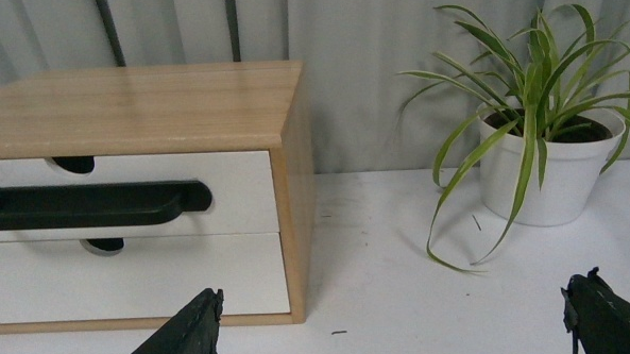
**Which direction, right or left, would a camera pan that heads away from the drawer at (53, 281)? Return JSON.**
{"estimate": "right"}

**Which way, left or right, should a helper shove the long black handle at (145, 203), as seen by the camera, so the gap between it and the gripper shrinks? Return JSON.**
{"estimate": "right"}

